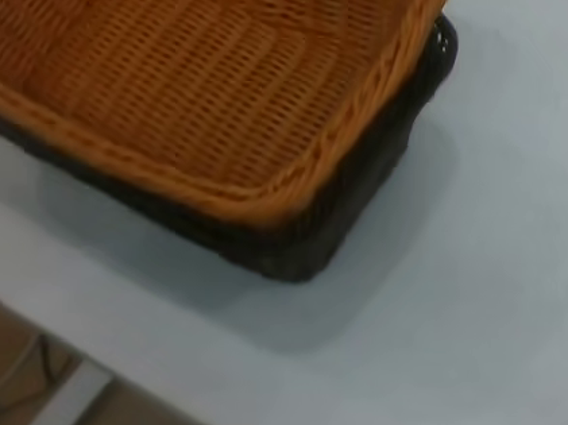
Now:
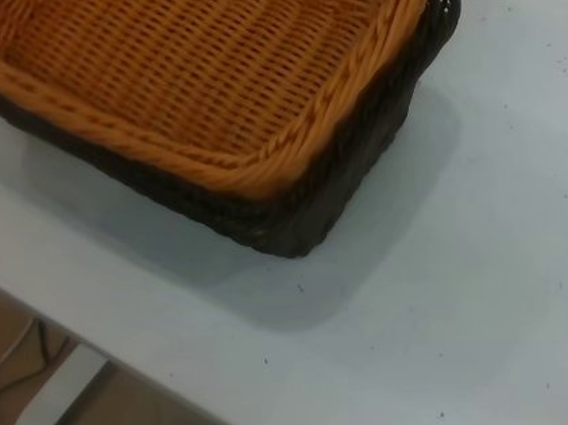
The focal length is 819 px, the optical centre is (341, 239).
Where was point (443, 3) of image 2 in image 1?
[441, 42]
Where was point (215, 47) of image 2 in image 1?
[224, 82]
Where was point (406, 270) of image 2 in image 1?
[406, 296]
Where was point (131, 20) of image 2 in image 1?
[144, 56]
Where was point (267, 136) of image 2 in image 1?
[275, 169]
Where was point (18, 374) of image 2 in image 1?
[20, 394]
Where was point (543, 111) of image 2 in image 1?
[536, 144]
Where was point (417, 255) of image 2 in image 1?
[416, 282]
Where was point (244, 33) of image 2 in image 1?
[253, 68]
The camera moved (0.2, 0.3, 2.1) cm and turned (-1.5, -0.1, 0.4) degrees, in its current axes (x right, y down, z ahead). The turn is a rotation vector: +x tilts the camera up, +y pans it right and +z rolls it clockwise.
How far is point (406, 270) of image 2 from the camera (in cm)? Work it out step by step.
In image 1: (406, 296)
Lens distortion: small
Without the rotation = (406, 296) rotated by (1.5, 0.1, -0.4) degrees = (408, 274)
Parallax in y = 274 - 270 = 4 px, too small to triangulate
Estimated depth ~ 45.9 cm
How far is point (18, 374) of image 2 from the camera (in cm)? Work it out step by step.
In image 1: (20, 394)
Lens distortion: small
Without the rotation = (20, 394) rotated by (1.5, 0.1, -0.4) degrees = (24, 374)
Parallax in x = 24 - 18 = 6 px, too small to triangulate
Estimated depth ~ 138.5 cm
